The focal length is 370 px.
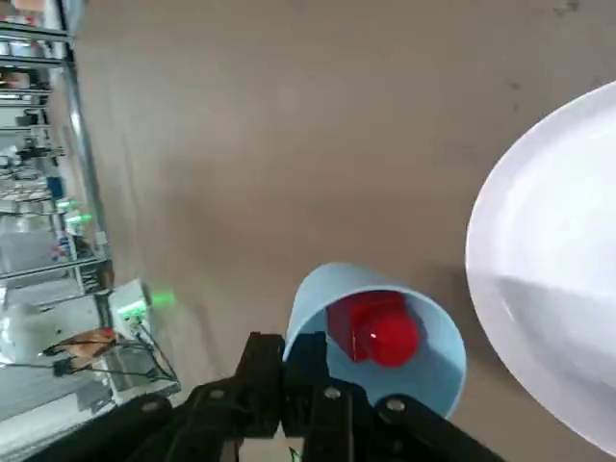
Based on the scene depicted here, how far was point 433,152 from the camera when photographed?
257 mm

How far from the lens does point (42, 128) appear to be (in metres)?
3.518

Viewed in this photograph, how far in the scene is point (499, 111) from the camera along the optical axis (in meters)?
0.216

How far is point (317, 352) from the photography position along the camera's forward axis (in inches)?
5.16

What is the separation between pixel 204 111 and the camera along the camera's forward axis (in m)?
0.565

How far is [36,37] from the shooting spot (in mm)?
1599

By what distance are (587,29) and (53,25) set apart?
2522mm

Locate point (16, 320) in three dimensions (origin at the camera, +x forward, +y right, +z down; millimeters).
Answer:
(974, -776, 225)

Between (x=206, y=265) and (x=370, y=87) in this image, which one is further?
(x=206, y=265)

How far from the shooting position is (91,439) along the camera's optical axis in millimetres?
84

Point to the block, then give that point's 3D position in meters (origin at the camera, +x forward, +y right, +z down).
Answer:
(390, 335), at (0.165, 0.035, 0.045)

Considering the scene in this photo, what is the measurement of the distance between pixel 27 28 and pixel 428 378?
6.976ft

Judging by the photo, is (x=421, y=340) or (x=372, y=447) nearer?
(x=372, y=447)

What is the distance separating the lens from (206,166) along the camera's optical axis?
0.599 meters

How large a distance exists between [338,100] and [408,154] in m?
0.090

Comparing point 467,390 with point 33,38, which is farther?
point 33,38

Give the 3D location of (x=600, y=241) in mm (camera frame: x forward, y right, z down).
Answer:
(180, 141, 3)

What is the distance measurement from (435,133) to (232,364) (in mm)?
568
